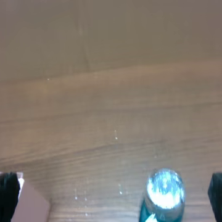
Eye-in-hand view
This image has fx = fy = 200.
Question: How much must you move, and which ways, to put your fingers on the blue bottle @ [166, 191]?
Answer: 43 mm to the right / 51 mm down / 44 mm forward

